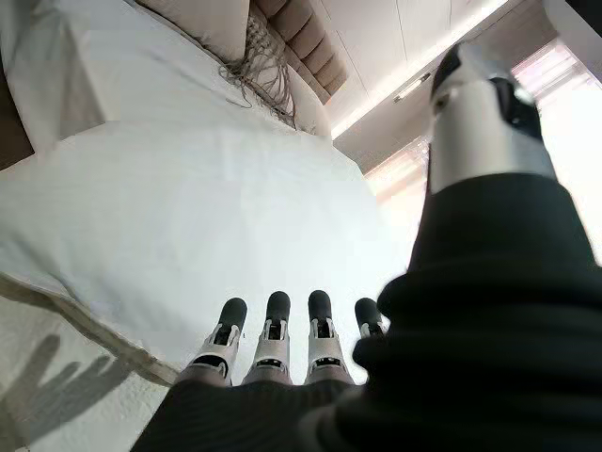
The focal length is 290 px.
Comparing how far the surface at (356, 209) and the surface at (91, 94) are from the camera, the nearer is the surface at (91, 94).
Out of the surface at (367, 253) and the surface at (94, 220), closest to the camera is the surface at (94, 220).
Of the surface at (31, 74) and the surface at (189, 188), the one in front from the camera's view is the surface at (189, 188).
